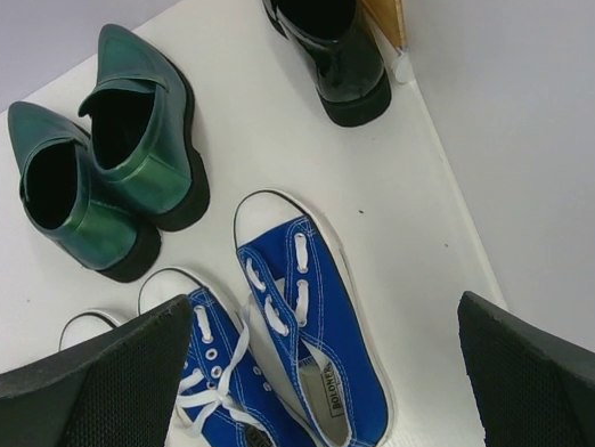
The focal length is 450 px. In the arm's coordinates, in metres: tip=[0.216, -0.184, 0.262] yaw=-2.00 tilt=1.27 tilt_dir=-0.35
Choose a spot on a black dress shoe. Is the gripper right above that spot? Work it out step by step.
Black dress shoe: pixel (311, 6)
Going straight down, the gripper lands at: (400, 376)
Error right in the image ≈ -0.055 m
Error up in the image ≈ 0.346 m
Image right, in the arm's axes = (cos(yaw), sin(yaw)) = (cos(-2.00), sin(-2.00)) = (-0.416, -0.909)
Image up, in the arm's axes = (-sin(yaw), cos(yaw)) = (0.909, -0.416)
Move = error right * image right + error up * image up = -0.055 * (-0.416, -0.909) + 0.346 * (0.909, -0.416) = (0.337, -0.094) m
New position = tip + move = (0.216, -0.184) + (0.337, -0.094) = (0.553, -0.278) m
Distance to move = sqrt(0.337^2 + (-0.094)^2) = 0.350 m
Lined up (within 0.02 m)? 0.350 >= 0.02, so no
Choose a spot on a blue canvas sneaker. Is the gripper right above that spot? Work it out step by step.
Blue canvas sneaker: pixel (288, 250)
Going straight down, the gripper lands at: (400, 376)
Error right in the image ≈ -0.085 m
Error up in the image ≈ 0.105 m
Image right, in the arm's axes = (cos(yaw), sin(yaw)) = (cos(-2.00), sin(-2.00)) = (-0.416, -0.909)
Image up, in the arm's axes = (-sin(yaw), cos(yaw)) = (0.909, -0.416)
Move = error right * image right + error up * image up = -0.085 * (-0.416, -0.909) + 0.105 * (0.909, -0.416) = (0.131, 0.034) m
New position = tip + move = (0.216, -0.184) + (0.131, 0.034) = (0.347, -0.150) m
Distance to move = sqrt(0.131^2 + 0.034^2) = 0.135 m
Lined up (within 0.02 m)? 0.135 >= 0.02, so no
